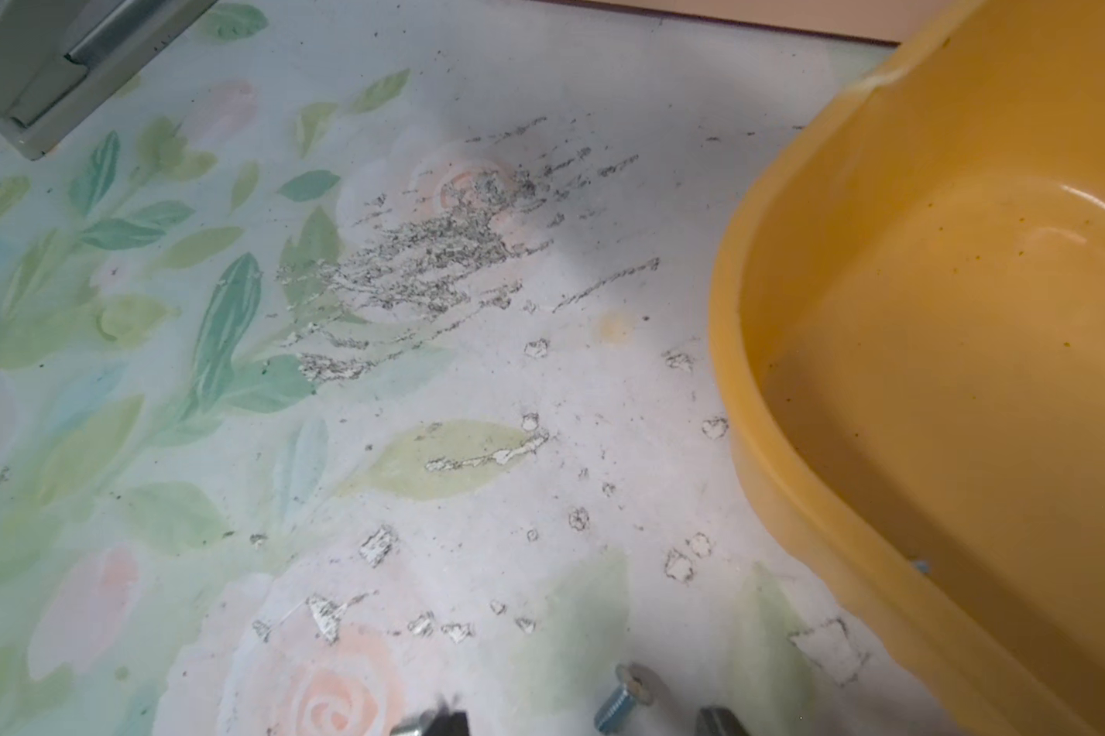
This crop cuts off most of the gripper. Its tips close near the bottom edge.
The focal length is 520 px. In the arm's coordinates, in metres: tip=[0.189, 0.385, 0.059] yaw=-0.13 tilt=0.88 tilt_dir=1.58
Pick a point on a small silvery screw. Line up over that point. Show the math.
Small silvery screw: at (630, 693)
Where the gripper would land: (598, 715)
Error right in the picture ≈ 0.008 m
Error up in the picture ≈ 0.005 m
Picture right, in the arm's axes = (cos(yaw), sin(yaw)) = (cos(-0.13), sin(-0.13)) = (0.992, -0.130)
Picture up, in the arm's axes = (-sin(yaw), cos(yaw)) = (0.130, 0.992)
Move = error right · picture right + error up · picture up = 0.008 · (0.992, -0.130) + 0.005 · (0.130, 0.992) = (0.009, 0.004) m
Goal = tip + move = (0.189, 0.385) + (0.009, 0.004) = (0.198, 0.389) m
Length of the move = √(0.009² + 0.004²) = 0.010 m
Lined up before moving (within 0.02 m)? 0.010 < 0.02, so yes
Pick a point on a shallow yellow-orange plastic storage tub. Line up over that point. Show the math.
Shallow yellow-orange plastic storage tub: at (991, 415)
Where the gripper would land: (598, 715)
Error right in the picture ≈ 0.111 m
Error up in the picture ≈ 0.072 m
Picture right, in the arm's axes = (cos(yaw), sin(yaw)) = (cos(-0.13), sin(-0.13)) = (0.992, -0.130)
Picture up, in the arm's axes = (-sin(yaw), cos(yaw)) = (0.130, 0.992)
Move = error right · picture right + error up · picture up = 0.111 · (0.992, -0.130) + 0.072 · (0.130, 0.992) = (0.119, 0.057) m
Goal = tip + move = (0.189, 0.385) + (0.119, 0.057) = (0.308, 0.442) m
Length of the move = √(0.119² + 0.057²) = 0.132 m
Lined up before moving (within 0.02 m)? 0.132 ≥ 0.02, so no
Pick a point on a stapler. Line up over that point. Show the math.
Stapler: at (67, 25)
Where the gripper would land: (598, 715)
Error right in the picture ≈ -0.249 m
Error up in the picture ≈ 0.277 m
Picture right, in the arm's axes = (cos(yaw), sin(yaw)) = (cos(-0.13), sin(-0.13)) = (0.992, -0.130)
Picture up, in the arm's axes = (-sin(yaw), cos(yaw)) = (0.130, 0.992)
Move = error right · picture right + error up · picture up = -0.249 · (0.992, -0.130) + 0.277 · (0.130, 0.992) = (-0.211, 0.307) m
Goal = tip + move = (0.189, 0.385) + (-0.211, 0.307) = (-0.022, 0.692) m
Length of the move = √((-0.211)² + 0.307²) = 0.373 m
Lined up before moving (within 0.02 m)? 0.373 ≥ 0.02, so no
